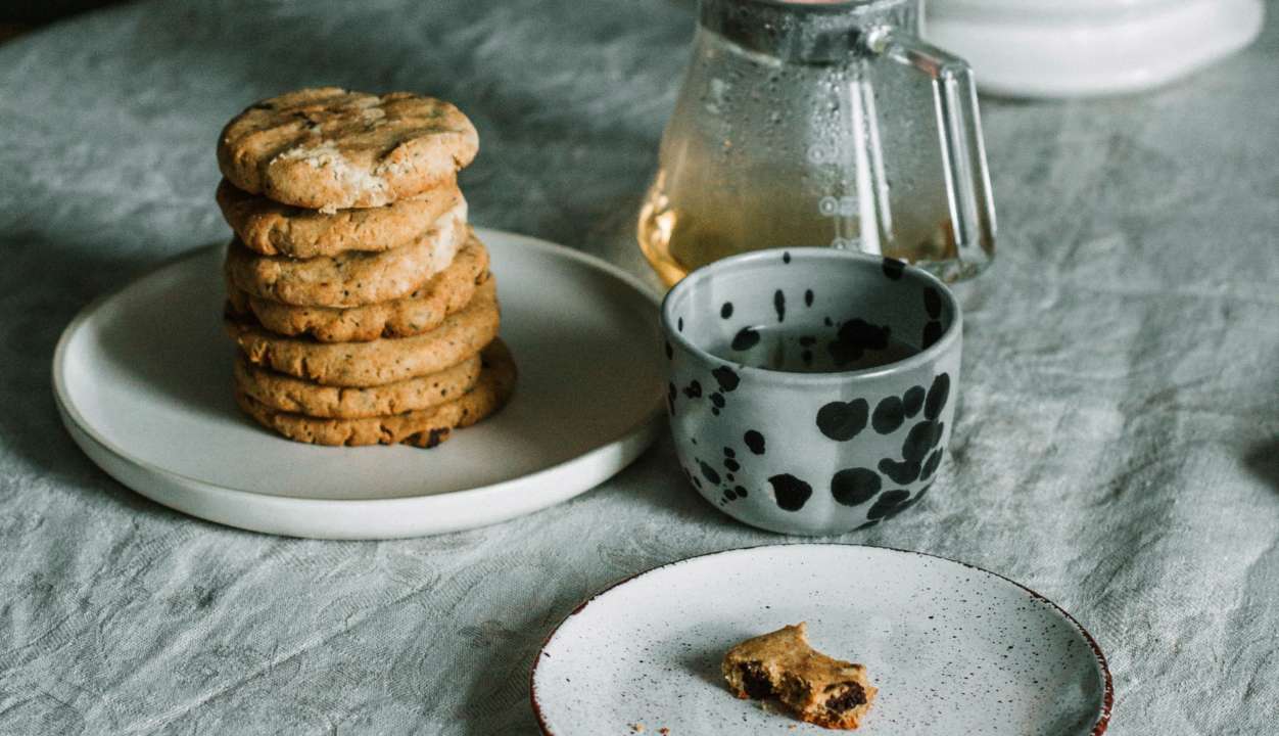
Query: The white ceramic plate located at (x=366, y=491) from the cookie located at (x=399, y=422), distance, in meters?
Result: 0.030 m
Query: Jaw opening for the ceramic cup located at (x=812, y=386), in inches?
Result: 3.4 in
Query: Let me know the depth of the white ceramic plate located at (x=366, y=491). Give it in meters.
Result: 0.690 m
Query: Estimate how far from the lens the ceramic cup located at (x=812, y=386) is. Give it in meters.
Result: 0.640 m
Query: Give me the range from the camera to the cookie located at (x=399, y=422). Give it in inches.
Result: 28.0 in
